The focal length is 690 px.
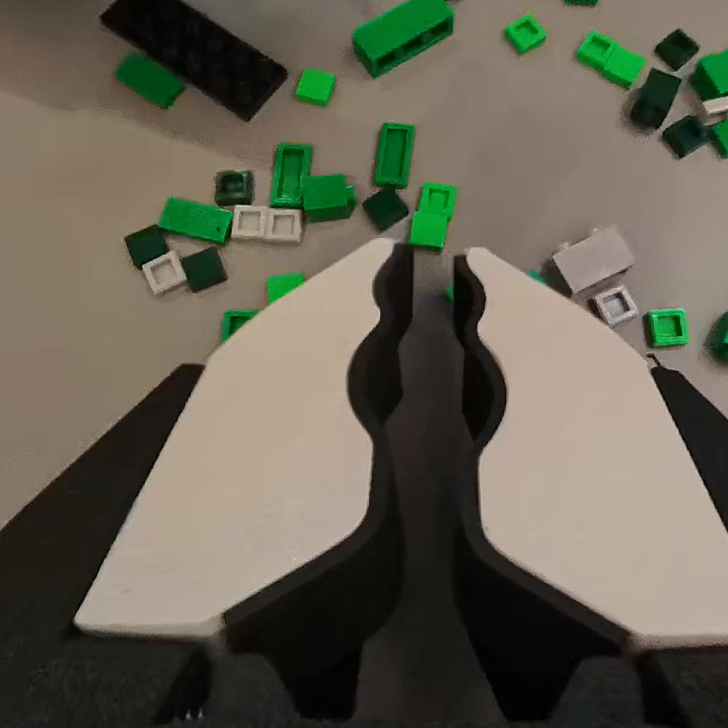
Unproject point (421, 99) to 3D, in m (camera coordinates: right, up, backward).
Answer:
(0.015, 0.067, -0.165)

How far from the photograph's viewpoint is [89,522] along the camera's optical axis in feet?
0.254

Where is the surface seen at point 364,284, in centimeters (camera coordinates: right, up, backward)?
(0.1, 1.4, -11.1)

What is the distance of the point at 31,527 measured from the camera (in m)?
0.078

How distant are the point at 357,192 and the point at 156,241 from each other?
4.7 centimetres

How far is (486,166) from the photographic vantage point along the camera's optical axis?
160 mm

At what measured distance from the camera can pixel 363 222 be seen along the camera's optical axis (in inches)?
6.28

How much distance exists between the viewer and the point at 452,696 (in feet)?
0.454

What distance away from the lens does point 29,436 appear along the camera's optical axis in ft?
0.517

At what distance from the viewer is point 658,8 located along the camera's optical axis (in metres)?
0.163

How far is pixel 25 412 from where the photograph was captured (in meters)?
0.159

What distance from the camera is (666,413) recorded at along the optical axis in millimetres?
85

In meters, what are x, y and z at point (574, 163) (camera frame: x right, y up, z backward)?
(0.051, 0.049, -0.157)
